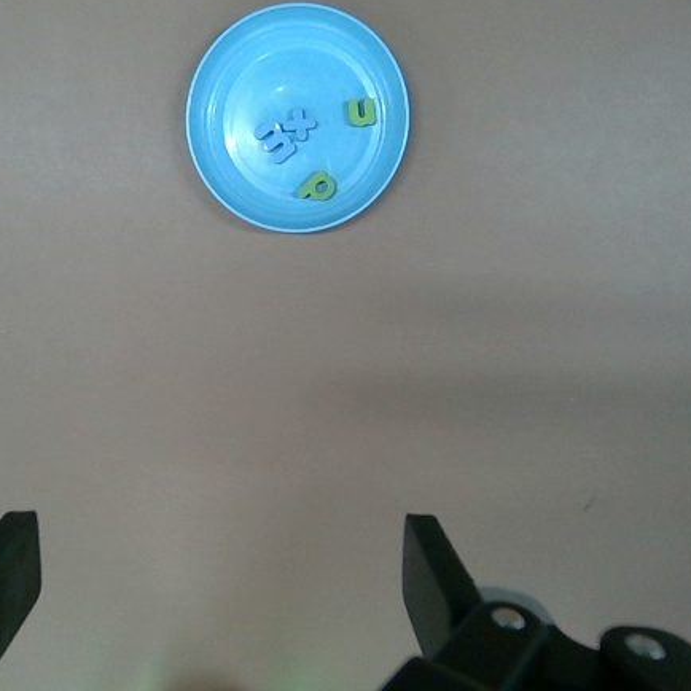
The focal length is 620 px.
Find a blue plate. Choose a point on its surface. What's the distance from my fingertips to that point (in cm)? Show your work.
Where the fingertips would meet: at (220, 549), depth ≈ 16.4 cm
Blue plate: at (298, 105), depth ≈ 56.7 cm
Forward = object depth - fingertip depth = 56.7 - 16.4 = 40.3 cm
Right of the fingertips ≈ 4.6 cm
Down from the fingertips ≈ -25.5 cm
Total distance = √(forward² + right² + down²) = √(40.3² + 4.6² + (-25.5)²) = 47.9 cm
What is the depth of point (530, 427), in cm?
61.5
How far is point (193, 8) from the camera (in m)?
0.560
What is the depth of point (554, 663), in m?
0.099
